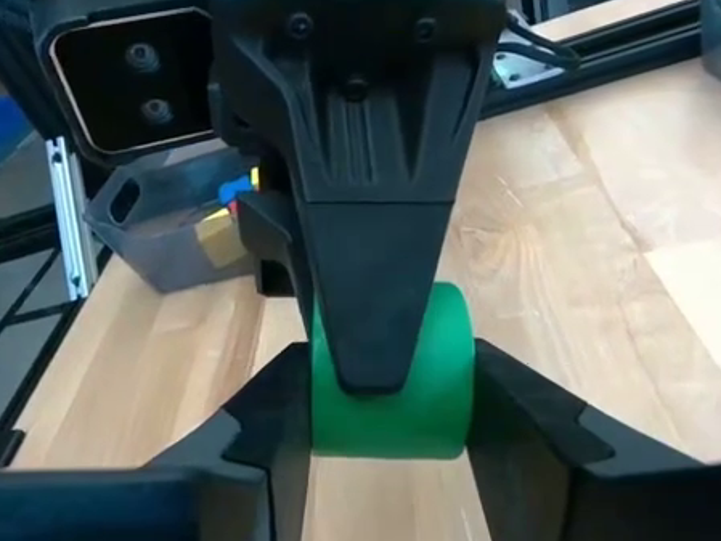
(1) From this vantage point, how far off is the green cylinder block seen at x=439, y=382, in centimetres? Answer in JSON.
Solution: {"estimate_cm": 9}
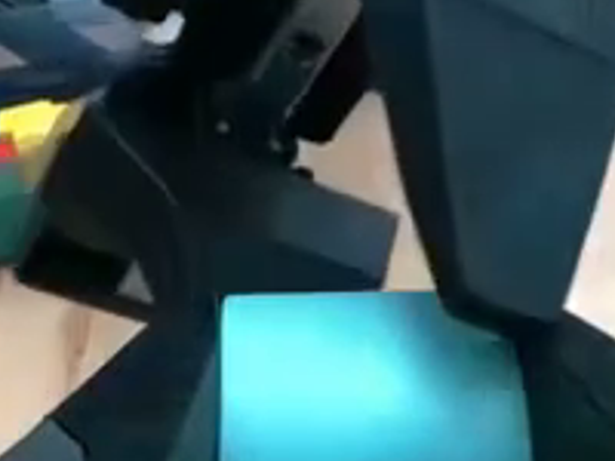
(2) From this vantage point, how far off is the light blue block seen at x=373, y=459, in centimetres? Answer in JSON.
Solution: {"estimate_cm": 9}
